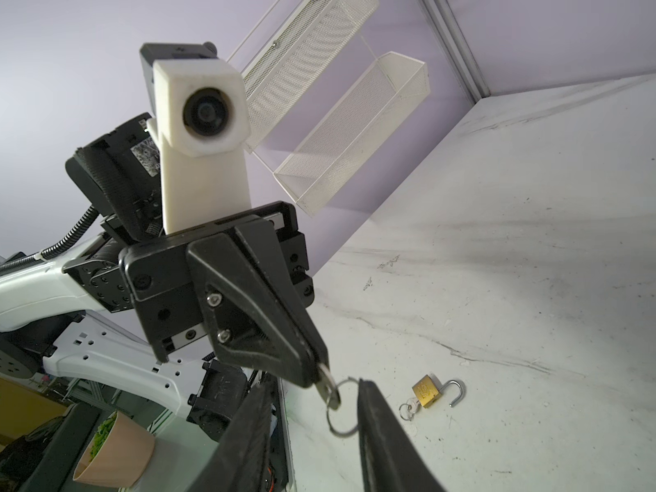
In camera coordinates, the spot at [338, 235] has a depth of 28.3 in.
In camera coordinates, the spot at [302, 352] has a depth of 3.8 in.
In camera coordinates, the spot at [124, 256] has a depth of 5.1 in.
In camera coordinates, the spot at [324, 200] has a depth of 21.4 in.
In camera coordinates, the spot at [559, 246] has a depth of 13.4 in.
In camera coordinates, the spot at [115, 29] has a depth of 18.2 in.
